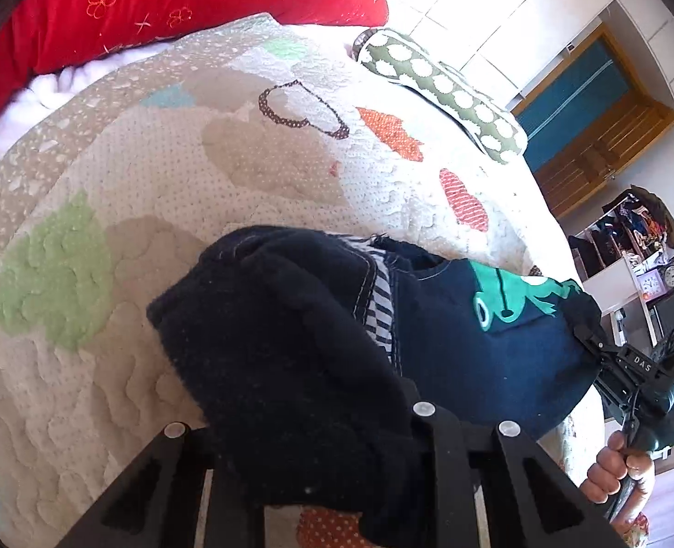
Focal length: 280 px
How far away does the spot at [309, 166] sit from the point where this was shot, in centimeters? 20.9 centimeters.
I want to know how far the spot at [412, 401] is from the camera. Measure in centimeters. 8.2 centimeters.
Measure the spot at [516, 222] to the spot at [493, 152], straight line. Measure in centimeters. 21.0 centimeters.
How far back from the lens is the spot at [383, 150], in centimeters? 27.7 centimeters.
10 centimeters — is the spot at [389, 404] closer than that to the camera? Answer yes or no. Yes.
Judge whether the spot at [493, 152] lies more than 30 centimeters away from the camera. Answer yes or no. Yes.
